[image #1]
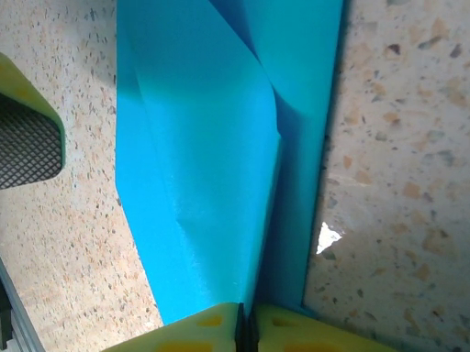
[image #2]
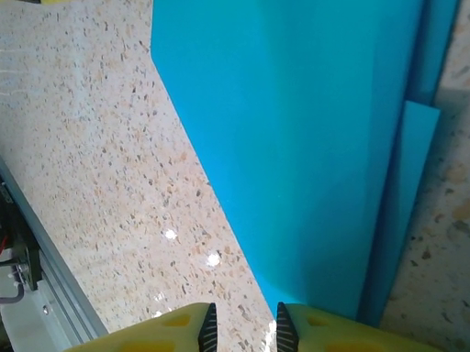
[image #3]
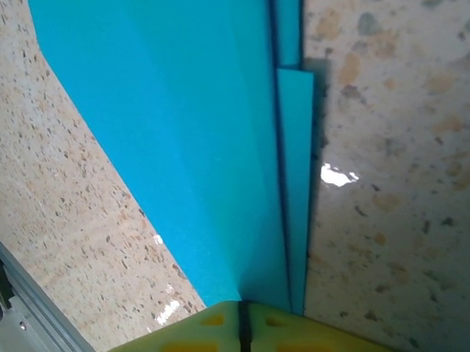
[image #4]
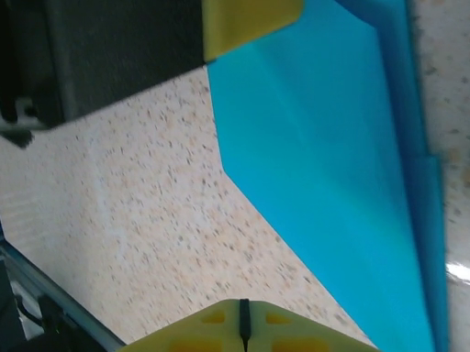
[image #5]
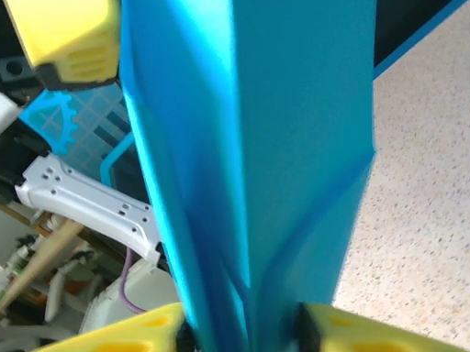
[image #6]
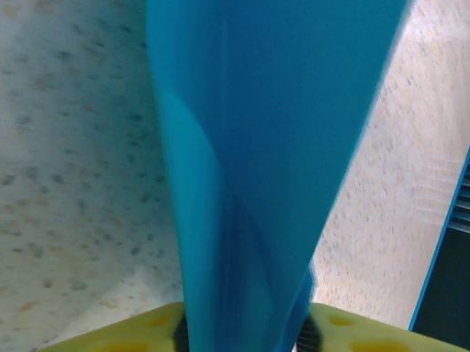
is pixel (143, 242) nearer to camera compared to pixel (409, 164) yes
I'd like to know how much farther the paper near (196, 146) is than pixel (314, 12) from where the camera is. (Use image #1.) 2.9 cm behind.
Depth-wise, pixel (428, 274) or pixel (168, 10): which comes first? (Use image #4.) Pixel (168, 10) is closest.
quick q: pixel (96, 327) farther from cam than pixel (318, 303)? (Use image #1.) yes
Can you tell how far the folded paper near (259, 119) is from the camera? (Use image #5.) Depth: 7.1 cm.
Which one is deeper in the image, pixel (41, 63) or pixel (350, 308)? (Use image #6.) That's pixel (350, 308).
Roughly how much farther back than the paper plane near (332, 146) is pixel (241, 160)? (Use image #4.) Roughly 3.6 cm.
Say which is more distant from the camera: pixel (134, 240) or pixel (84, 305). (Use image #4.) Pixel (84, 305), I'd say.
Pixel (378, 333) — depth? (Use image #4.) Its depth is about 13.7 cm.
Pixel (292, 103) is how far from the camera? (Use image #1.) Roughly 7.6 cm from the viewpoint.
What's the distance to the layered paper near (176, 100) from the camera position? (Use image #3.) Somewhere near 7.8 cm.
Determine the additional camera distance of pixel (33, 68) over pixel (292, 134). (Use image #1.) by 12.9 cm
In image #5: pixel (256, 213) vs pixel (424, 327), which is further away I'd go with pixel (424, 327).
